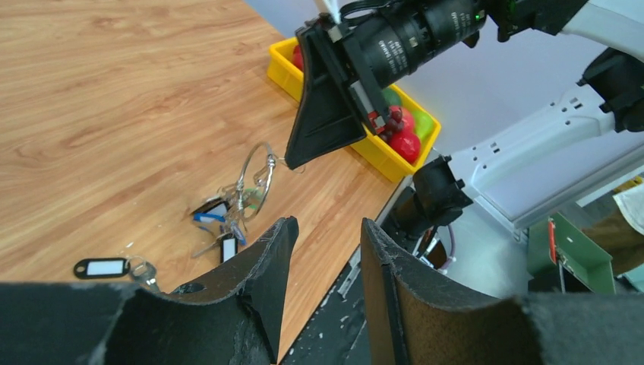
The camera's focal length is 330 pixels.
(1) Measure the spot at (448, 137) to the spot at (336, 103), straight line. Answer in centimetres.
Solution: 59.5 cm
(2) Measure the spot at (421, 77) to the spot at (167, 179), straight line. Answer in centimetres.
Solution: 59.8 cm
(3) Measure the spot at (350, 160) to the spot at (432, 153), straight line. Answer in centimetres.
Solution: 27.4 cm
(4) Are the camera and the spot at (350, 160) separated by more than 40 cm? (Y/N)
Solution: Y
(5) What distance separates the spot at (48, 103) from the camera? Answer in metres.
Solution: 0.408 m
